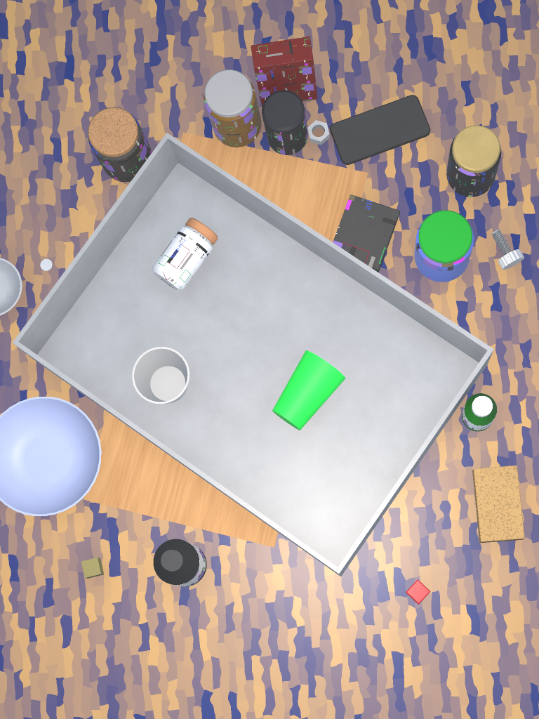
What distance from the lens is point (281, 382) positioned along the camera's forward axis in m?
2.25

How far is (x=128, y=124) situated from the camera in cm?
220.4

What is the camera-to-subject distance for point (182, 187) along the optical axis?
7.602 ft

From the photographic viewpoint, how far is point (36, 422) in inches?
88.79

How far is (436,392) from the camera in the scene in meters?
2.23

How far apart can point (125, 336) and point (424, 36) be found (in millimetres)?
688

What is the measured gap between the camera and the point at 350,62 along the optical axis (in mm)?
2339

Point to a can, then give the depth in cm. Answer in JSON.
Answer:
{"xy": [285, 122], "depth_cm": 220.0}

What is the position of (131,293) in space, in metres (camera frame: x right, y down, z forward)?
(-0.220, -0.106, 2.291)

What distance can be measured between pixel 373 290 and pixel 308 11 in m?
0.49

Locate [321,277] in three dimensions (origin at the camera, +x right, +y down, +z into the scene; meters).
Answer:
(0.083, -0.129, 2.273)

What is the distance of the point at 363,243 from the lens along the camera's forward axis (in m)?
2.26

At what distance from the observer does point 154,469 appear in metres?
2.24

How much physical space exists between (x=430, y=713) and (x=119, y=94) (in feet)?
3.61

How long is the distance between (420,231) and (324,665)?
66.9 centimetres
